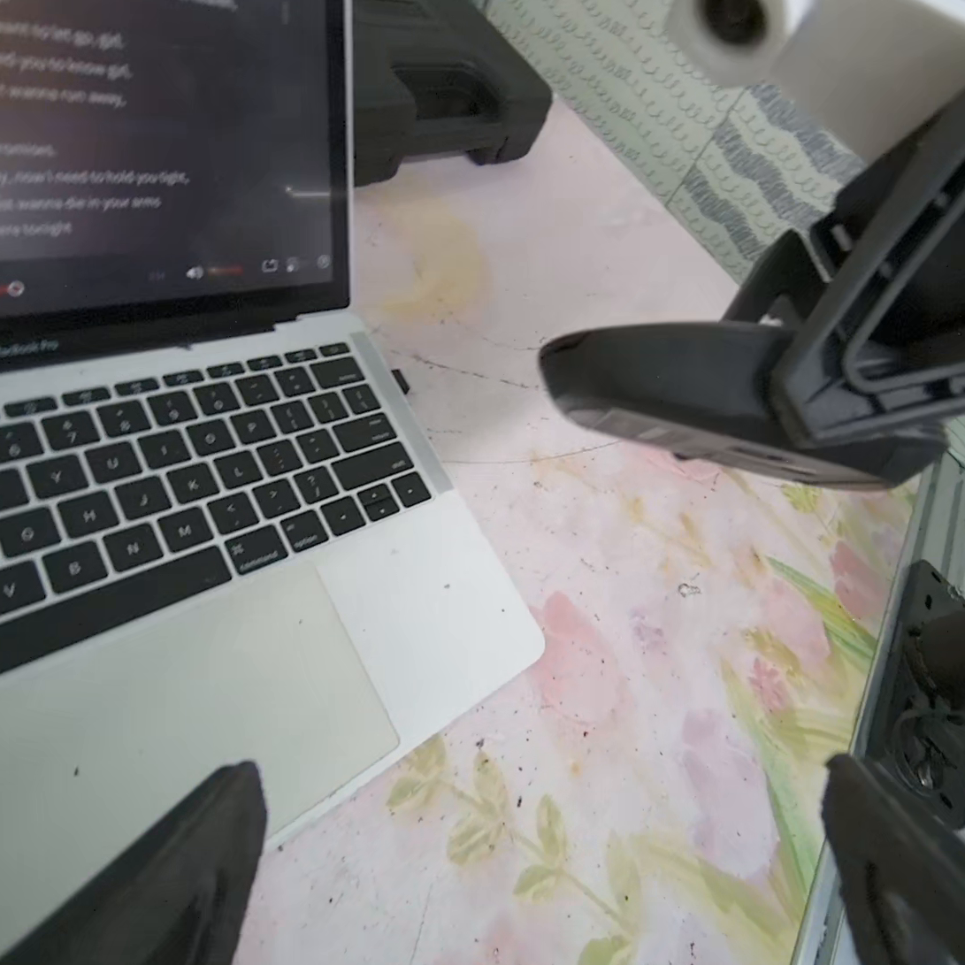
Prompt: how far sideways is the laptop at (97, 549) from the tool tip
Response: Left by 172 mm.

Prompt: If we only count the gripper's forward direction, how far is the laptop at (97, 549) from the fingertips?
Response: 128 mm.

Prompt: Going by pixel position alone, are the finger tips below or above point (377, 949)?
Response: Above.

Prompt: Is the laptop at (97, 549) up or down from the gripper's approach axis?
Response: Down.

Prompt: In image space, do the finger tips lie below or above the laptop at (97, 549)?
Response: Below.

